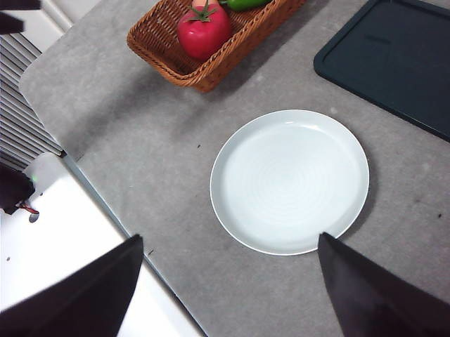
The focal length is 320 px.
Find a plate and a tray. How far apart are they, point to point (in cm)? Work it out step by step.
Plate: pixel (290, 181), depth ~ 38.4 cm
Tray: pixel (394, 62), depth ~ 40.5 cm
Difference across the image ~ 20.3 cm
Depth difference = 40.5 - 38.4 = 2.1 cm
Straight-line distance = sqrt(difference across the image**2 + depth difference**2) = sqrt(20.3**2 + 2.1**2) = 20.4 cm
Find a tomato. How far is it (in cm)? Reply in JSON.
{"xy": [204, 32], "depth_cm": 46.8}
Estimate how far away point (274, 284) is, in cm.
34.3
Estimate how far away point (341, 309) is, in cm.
10.3
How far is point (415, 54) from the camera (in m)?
0.400
